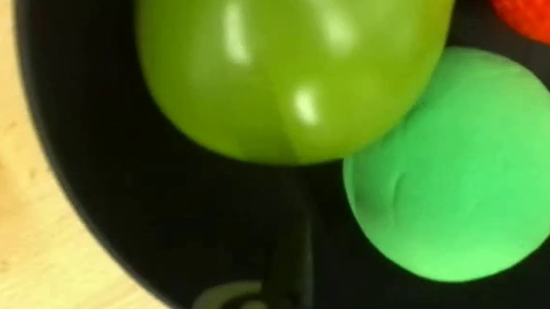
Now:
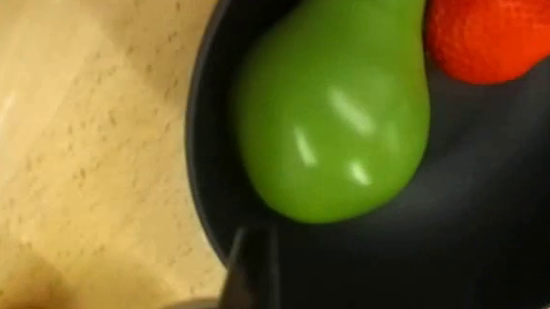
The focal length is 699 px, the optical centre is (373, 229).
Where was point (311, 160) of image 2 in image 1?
[240, 55]
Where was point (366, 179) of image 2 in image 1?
[314, 116]
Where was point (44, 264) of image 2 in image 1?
out of view
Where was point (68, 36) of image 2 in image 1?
out of view
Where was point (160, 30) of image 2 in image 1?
out of view
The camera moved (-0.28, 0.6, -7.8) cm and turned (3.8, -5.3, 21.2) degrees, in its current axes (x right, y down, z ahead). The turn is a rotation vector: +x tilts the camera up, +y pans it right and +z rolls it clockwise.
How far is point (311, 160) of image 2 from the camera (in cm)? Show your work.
Same point in image 1: (240, 55)
Lens distortion: small
Without the rotation = (240, 55) rotated by (-3.8, 5.3, -21.2) degrees = (262, 151)
Parallax in x = 262 - 311 = -49 px
Pixels from centre = 262 - 373 = -111 px
Depth = (focal length × move right - pixels from centre × move ahead) / parallax = (699 × (-0.28) - (-111) × (-7.8)) / (-49) = (-195.72 - 865.8) / (-49) = -1061.52 / (-49) = 21.7 cm
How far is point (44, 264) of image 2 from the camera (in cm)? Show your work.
Same point in image 1: out of view, so can't triangulate
Depth by eye ≈ 26.7 cm
